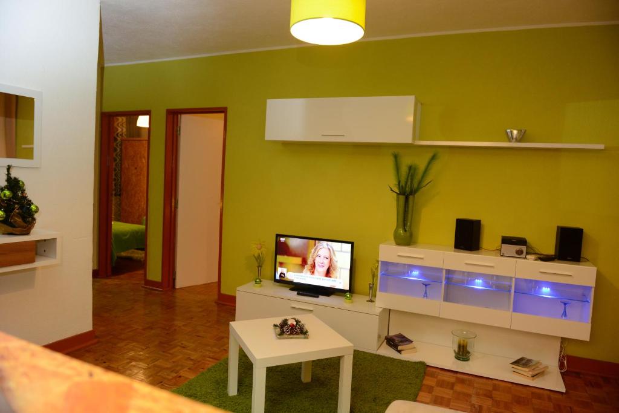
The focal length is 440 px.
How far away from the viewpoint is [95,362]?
10.6 feet

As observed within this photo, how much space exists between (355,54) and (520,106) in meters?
1.51

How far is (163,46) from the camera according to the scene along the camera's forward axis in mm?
4629

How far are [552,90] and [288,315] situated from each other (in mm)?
2863

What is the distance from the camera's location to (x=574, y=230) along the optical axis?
3.27 metres

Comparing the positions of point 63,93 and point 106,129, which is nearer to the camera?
point 63,93

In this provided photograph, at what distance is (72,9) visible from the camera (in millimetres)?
3193

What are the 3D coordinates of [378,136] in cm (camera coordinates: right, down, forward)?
(58, -58, 370)

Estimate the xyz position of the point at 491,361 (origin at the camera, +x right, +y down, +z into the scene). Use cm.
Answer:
(144, 123, 352)

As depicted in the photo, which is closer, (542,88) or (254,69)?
(542,88)

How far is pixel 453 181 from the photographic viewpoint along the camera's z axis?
379 cm

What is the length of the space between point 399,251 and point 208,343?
1770mm

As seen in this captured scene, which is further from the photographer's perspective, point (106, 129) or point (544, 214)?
point (106, 129)

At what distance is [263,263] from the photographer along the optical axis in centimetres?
450

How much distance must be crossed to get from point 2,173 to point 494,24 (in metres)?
3.69

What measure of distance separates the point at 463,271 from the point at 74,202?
3.07 metres

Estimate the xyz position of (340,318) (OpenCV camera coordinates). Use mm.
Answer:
(257, 946, 3740)

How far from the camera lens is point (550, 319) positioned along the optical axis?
3.26 metres

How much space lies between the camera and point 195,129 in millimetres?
5301

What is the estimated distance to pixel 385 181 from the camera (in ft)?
13.2

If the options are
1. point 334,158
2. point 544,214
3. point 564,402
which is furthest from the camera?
point 334,158

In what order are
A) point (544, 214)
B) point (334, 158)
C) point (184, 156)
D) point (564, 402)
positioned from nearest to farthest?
point (564, 402)
point (544, 214)
point (334, 158)
point (184, 156)

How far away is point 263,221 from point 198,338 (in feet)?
4.41
